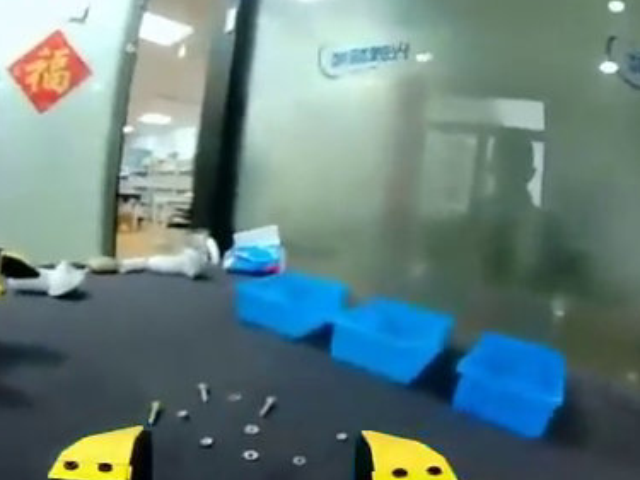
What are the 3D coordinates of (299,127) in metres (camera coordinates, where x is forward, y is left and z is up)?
(0.860, 0.044, 0.277)

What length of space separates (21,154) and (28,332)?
1.463 metres

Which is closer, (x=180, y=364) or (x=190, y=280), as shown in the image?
(x=180, y=364)

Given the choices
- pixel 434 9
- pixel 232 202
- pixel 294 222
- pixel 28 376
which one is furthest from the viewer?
pixel 232 202

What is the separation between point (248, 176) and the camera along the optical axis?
985mm

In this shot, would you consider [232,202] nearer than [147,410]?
No

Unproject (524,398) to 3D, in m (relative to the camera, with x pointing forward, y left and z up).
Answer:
(0.286, -0.206, -0.145)

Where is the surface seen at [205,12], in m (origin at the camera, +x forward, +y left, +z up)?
(1.257, 0.434, 0.974)

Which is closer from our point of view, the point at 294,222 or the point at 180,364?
the point at 180,364

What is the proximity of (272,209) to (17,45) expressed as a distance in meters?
1.545

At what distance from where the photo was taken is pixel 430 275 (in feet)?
2.181

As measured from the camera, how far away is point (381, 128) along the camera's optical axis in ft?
2.368

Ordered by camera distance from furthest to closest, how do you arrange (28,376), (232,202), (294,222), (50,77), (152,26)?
1. (152,26)
2. (50,77)
3. (232,202)
4. (294,222)
5. (28,376)

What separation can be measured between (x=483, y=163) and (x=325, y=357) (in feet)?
1.422

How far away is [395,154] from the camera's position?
70.5 cm

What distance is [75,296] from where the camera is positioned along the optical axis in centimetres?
47.6

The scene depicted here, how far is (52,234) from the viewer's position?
4.587ft

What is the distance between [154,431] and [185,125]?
4.707 feet

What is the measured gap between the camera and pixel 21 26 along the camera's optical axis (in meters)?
1.061

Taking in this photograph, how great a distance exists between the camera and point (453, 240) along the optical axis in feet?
2.083

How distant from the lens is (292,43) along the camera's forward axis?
2.841ft

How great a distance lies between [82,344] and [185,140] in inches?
50.49

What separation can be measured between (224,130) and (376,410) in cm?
88.6
